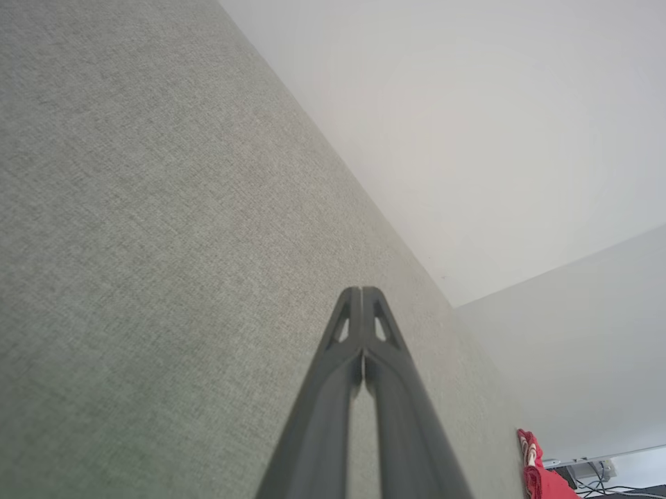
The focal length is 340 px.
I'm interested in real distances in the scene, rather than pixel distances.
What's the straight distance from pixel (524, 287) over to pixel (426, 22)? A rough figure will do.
~22 inches

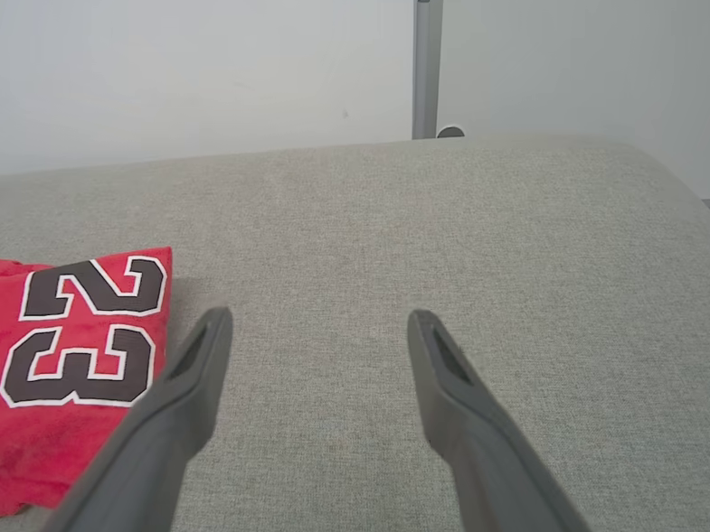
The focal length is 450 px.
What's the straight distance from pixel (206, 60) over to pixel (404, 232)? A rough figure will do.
~18 inches

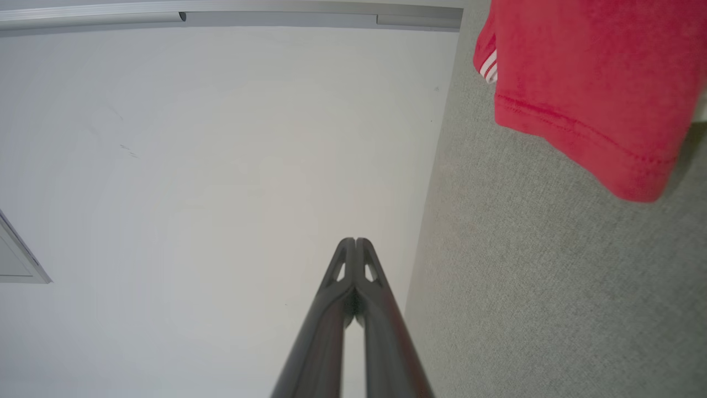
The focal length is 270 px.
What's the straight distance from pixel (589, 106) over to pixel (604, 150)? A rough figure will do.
~1 inch

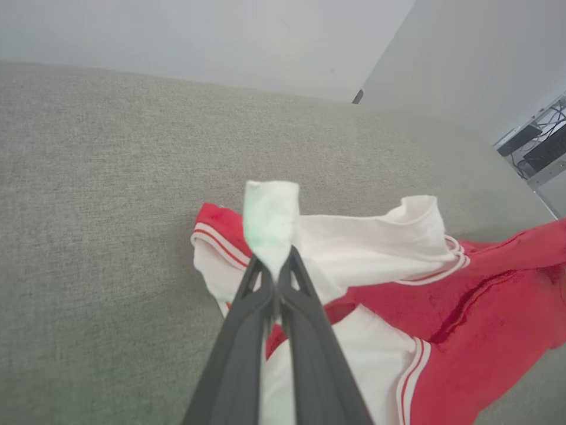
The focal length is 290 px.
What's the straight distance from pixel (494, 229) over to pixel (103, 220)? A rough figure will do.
~18 inches

